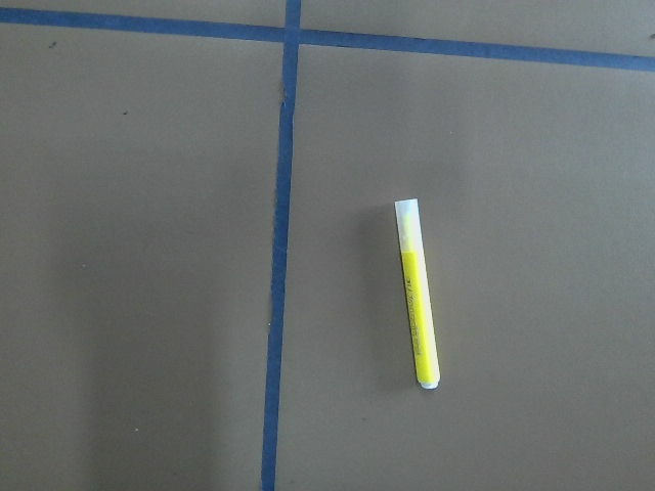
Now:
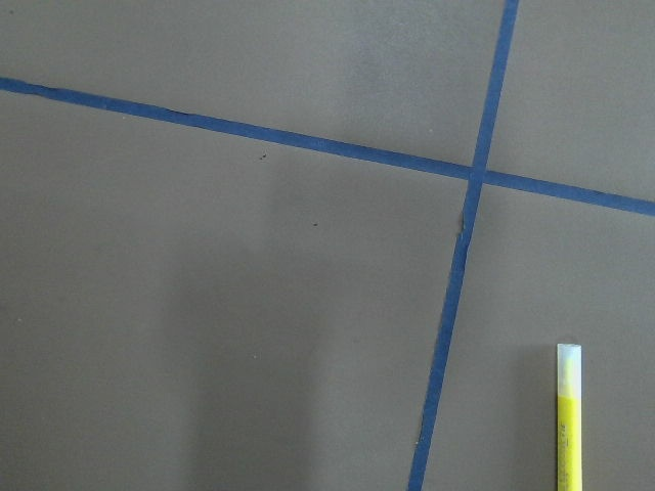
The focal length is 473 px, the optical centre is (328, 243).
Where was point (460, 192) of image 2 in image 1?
[276, 57]
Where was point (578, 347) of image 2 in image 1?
[415, 200]
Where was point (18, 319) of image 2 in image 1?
out of view
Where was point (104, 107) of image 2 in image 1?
out of view
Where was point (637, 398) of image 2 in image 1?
[479, 243]
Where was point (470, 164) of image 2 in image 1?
[282, 24]
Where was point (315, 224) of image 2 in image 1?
[125, 113]
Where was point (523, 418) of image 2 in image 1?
[371, 281]
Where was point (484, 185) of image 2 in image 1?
[301, 46]
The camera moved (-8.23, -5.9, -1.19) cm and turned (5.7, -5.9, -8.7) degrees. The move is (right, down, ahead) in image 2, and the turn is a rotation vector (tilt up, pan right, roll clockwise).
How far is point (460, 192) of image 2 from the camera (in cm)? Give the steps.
Same point in image 1: (276, 57)
Lens distortion: small
Corrected for the turn = (276, 57) rotated by (-5.7, 5.9, 8.7) degrees = (350, 108)
Parallax in x = 350 - 460 = -110 px
Pixels from centre = 350 - 328 = 22 px
Depth = (focal length · move right - pixels from centre · move ahead) / parallax = (473 · (-8.23) - 22 · (-1.19)) / (-110) = (-3892.79 - (-26.18)) / (-110) = -3866.61 / (-110) = 35.2 cm
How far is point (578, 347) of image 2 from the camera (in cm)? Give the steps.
Same point in image 1: (415, 200)
Lens distortion: small
Corrected for the turn = (415, 200) rotated by (-5.7, 5.9, 8.7) degrees = (468, 264)
Parallax in x = 468 - 578 = -110 px
Pixels from centre = 468 - 328 = 140 px
Depth = (focal length · move right - pixels from centre · move ahead) / parallax = (473 · (-8.23) - 140 · (-1.19)) / (-110) = (-3892.79 - (-166.6)) / (-110) = -3726.19 / (-110) = 33.9 cm
